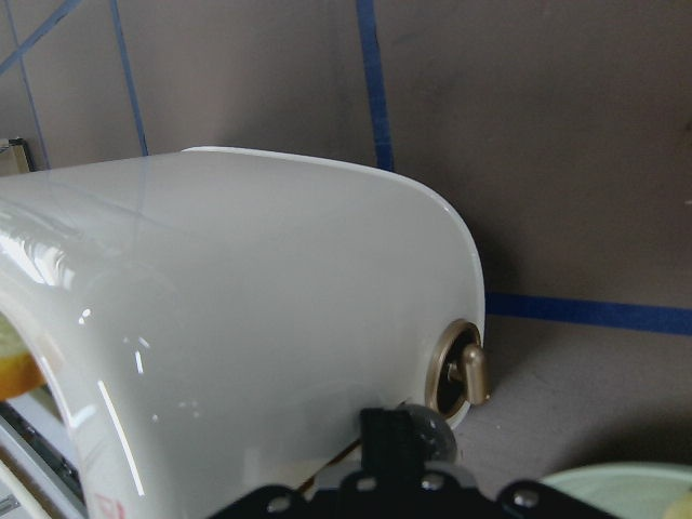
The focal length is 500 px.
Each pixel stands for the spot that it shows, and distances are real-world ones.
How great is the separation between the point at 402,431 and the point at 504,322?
0.097 metres

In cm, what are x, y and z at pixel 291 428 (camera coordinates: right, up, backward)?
(-1.5, -4.5, -13.3)

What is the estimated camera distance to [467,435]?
25.0 centimetres

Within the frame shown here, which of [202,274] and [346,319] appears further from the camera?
[346,319]

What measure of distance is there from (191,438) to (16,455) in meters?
0.120

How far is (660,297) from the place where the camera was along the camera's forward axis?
176 millimetres

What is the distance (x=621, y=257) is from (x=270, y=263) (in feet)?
0.416

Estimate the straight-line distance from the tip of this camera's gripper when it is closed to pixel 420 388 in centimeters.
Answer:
2.3

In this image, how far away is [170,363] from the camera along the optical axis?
115mm

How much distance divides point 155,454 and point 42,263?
54 millimetres

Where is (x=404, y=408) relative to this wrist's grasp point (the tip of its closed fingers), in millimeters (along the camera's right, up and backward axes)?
(6, 11, 1)

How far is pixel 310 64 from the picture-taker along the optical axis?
25.9cm

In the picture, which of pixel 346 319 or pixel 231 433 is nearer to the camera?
pixel 231 433

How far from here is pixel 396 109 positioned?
23.1 centimetres

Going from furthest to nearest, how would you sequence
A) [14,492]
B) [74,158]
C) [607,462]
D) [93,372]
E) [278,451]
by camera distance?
1. [74,158]
2. [607,462]
3. [14,492]
4. [278,451]
5. [93,372]

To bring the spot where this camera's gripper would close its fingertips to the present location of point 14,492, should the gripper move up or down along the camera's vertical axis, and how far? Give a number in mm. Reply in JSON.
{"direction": "down", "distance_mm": 28}

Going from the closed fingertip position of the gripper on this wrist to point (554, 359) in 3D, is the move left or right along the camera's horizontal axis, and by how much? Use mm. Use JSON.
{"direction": "right", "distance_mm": 74}

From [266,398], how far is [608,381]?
140 millimetres

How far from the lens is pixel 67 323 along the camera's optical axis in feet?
0.371

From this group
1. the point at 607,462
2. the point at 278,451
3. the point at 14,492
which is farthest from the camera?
the point at 607,462

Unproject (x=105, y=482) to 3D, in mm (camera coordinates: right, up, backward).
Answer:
(-57, -52, -117)

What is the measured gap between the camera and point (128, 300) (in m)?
0.117

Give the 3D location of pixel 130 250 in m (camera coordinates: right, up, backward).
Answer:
(-0.055, 0.002, -0.127)

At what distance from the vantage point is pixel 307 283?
0.476ft

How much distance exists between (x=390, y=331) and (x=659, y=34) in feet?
0.415

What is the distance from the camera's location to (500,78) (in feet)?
0.639

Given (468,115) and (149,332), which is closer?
(149,332)
